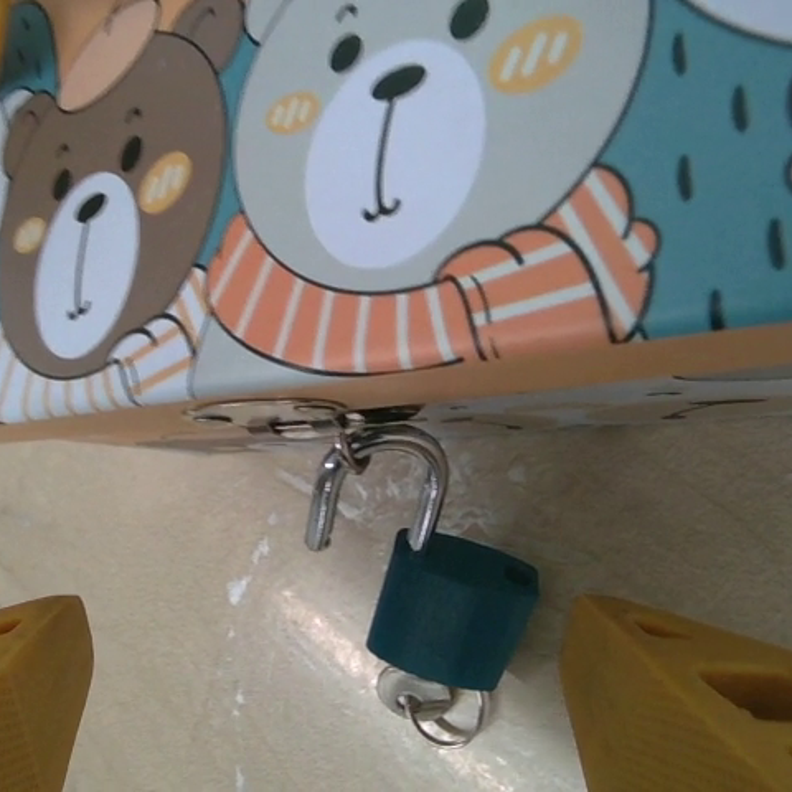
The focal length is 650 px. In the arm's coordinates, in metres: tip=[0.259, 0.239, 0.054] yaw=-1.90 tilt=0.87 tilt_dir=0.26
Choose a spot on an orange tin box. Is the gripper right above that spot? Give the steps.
Orange tin box: at (457, 197)
Where the gripper would land: (380, 616)
Gap right in the image ~ 0.035 m
Gap up in the image ~ 0.043 m
Image right, in the arm's axes = (cos(yaw), sin(yaw)) = (cos(-1.90), sin(-1.90)) = (-0.323, -0.946)
Image up, in the arm's axes = (-sin(yaw), cos(yaw)) = (0.946, -0.323)
Move = gap right * image right + gap up * image up = 0.035 * (-0.323, -0.946) + 0.043 * (0.946, -0.323) = (0.029, -0.047) m
New position = tip + move = (0.259, 0.239) + (0.029, -0.047) = (0.288, 0.192) m
Length of the move = sqrt(0.029**2 + (-0.047)**2) = 0.055 m
Lined up (within 0.02 m)? 0.055 >= 0.02, so no
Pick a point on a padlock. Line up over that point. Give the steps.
Padlock: at (451, 604)
Where the gripper would land: (380, 616)
Gap right in the image ~ 0.013 m
Gap up in the image ~ 0.002 m
Image right, in the arm's axes = (cos(yaw), sin(yaw)) = (cos(-1.90), sin(-1.90)) = (-0.323, -0.946)
Image up, in the arm's axes = (-sin(yaw), cos(yaw)) = (0.946, -0.323)
Move = gap right * image right + gap up * image up = 0.013 * (-0.323, -0.946) + 0.002 * (0.946, -0.323) = (-0.002, -0.013) m
New position = tip + move = (0.259, 0.239) + (-0.002, -0.013) = (0.257, 0.226) m
Length of the move = sqrt((-0.002)**2 + (-0.013)**2) = 0.013 m
Lined up already (within 0.02 m)? 0.013 < 0.02, so yes
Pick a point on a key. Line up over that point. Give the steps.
Key: at (434, 705)
Where the gripper would land: (380, 616)
Gap right in the image ~ -0.002 m
Gap up in the image ~ -0.019 m
Image right, in the arm's axes = (cos(yaw), sin(yaw)) = (cos(-1.90), sin(-1.90)) = (-0.323, -0.946)
Image up, in the arm's axes = (-sin(yaw), cos(yaw)) = (0.946, -0.323)
Move = gap right * image right + gap up * image up = -0.002 * (-0.323, -0.946) + (-0.019) * (0.946, -0.323) = (-0.017, 0.008) m
New position = tip + move = (0.259, 0.239) + (-0.017, 0.008) = (0.242, 0.247) m
Length of the move = sqrt((-0.017)**2 + 0.008**2) = 0.019 m
Lined up already (within 0.02 m)? 0.019 < 0.02, so yes
